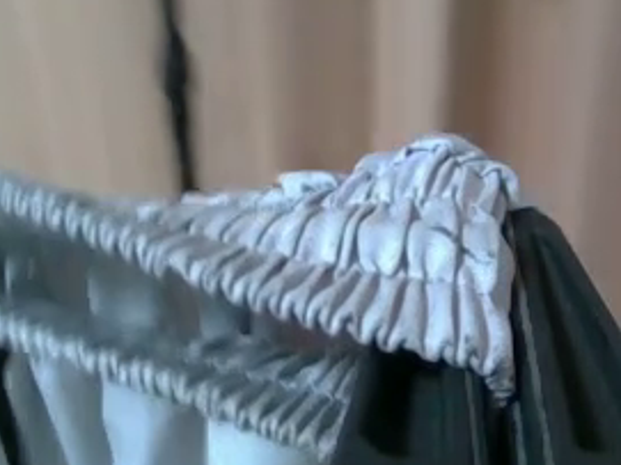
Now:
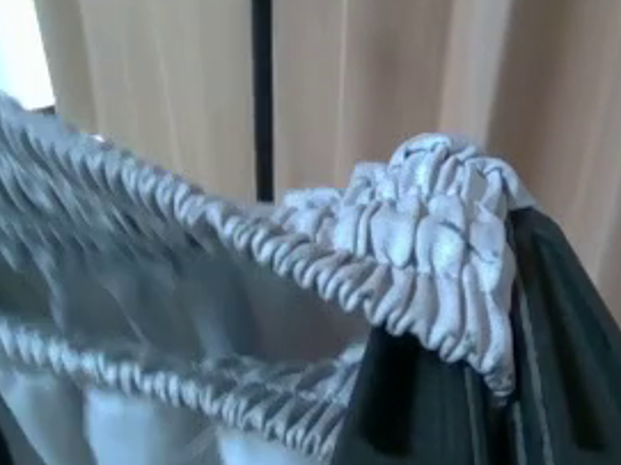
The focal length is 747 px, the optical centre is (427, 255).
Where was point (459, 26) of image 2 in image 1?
[387, 143]
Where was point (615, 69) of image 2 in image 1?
[548, 171]
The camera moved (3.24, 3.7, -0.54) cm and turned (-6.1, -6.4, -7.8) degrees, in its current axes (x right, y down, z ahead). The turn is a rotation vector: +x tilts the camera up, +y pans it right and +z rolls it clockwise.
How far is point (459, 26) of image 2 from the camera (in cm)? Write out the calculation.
Same point in image 1: (387, 143)
Lens distortion: small
Corrected for the turn = (387, 143) rotated by (6.1, 6.4, 7.8) degrees = (492, 61)
Parallax in y = 61 - 26 = 35 px
Pixels from centre = 61 - 255 = -194 px
Depth = (focal length * move down - pixels from centre * move ahead) / parallax = (747 * 3.7 - (-194) * (-0.54)) / 35 = (2763.9 - 104.76) / 35 = 2659.14 / 35 = 76.0 cm
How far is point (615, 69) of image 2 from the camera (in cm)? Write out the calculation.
Same point in image 1: (548, 171)
Lens distortion: small
Corrected for the turn = (548, 171) rotated by (6.1, 6.4, 7.8) degrees = (655, 110)
Parallax in y = 110 - 69 = 41 px
Pixels from centre = 110 - 255 = -145 px
Depth = (focal length * move down - pixels from centre * move ahead) / parallax = (747 * 3.7 - (-145) * (-0.54)) / 41 = (2763.9 - 78.3) / 41 = 2685.6 / 41 = 65.5 cm
